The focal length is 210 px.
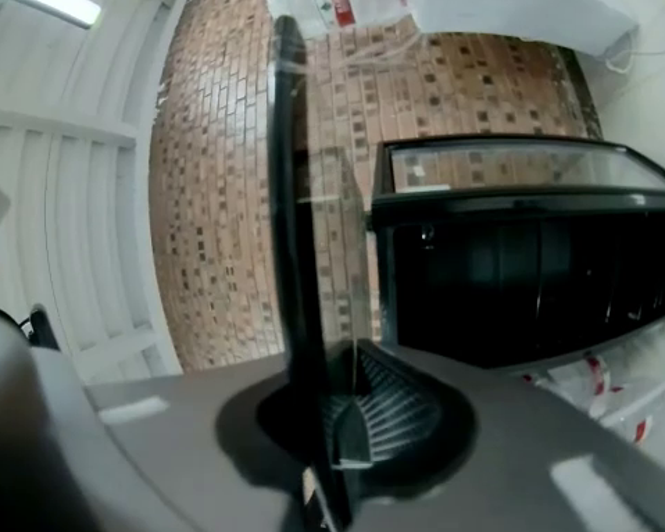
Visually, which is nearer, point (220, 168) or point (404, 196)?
point (404, 196)

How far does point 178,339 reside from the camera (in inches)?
48.94

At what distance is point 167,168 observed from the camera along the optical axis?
3.292 ft

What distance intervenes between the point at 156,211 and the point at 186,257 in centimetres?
41.0

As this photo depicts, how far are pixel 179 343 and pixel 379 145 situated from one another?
5.366 ft

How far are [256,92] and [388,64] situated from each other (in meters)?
0.605

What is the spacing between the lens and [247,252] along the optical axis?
924 mm

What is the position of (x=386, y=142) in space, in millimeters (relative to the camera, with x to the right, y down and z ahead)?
(156, -363, 539)

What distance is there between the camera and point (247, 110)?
0.792 meters

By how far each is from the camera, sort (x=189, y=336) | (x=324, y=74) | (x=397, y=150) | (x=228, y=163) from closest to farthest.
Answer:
(x=397, y=150) → (x=324, y=74) → (x=228, y=163) → (x=189, y=336)

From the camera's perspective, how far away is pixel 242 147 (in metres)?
0.835

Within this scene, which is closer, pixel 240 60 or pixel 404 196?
pixel 404 196

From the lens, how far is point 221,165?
884 mm

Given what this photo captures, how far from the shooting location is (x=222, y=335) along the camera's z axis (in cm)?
108.4

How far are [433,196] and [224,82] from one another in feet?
4.016

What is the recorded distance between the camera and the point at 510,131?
0.514 m

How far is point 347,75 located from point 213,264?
1066mm

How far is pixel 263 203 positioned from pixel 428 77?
2.777 ft

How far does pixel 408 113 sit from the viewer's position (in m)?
0.617

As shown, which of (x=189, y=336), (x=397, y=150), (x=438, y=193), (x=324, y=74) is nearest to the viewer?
(x=438, y=193)

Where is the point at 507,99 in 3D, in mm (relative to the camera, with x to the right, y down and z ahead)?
(649, -613, 481)

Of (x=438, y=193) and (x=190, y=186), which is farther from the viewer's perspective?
(x=190, y=186)

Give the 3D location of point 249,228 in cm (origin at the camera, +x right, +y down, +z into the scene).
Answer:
(-37.3, -16.2, 89.8)
